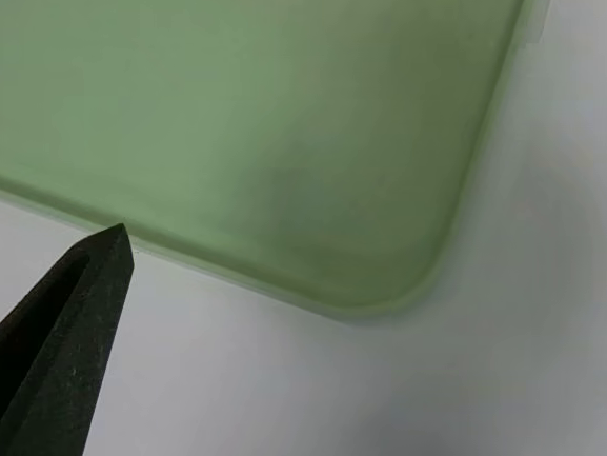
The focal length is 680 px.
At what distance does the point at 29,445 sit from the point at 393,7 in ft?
0.69

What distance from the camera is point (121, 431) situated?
26.7 centimetres

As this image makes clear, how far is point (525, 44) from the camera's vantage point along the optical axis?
0.781ft

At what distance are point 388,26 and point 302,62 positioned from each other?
34 mm

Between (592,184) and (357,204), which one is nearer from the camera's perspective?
(592,184)

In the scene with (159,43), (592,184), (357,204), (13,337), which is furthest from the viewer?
(159,43)

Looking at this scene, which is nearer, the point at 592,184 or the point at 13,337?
the point at 13,337

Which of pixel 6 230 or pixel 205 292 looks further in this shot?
pixel 6 230

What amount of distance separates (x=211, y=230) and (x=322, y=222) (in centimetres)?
4.4

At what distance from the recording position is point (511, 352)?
0.22 metres

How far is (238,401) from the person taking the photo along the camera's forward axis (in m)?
0.25

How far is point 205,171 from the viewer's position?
0.27 metres

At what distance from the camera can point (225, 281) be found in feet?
0.86

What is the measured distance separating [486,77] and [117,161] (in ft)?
0.48

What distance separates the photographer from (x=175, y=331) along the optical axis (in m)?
0.27

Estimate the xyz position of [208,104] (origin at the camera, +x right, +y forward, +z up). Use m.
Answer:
(-0.037, 0.272, 0.048)

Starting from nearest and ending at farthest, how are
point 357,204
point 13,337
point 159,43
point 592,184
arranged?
point 13,337 → point 592,184 → point 357,204 → point 159,43

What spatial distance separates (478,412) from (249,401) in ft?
0.27

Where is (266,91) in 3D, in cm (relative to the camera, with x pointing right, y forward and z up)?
(-1.4, 26.5, 5.2)

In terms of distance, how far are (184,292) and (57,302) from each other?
161 millimetres

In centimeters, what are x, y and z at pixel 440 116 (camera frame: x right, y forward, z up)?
(4.8, 24.2, 3.9)

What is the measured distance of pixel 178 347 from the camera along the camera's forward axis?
0.867 ft

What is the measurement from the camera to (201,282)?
265 millimetres
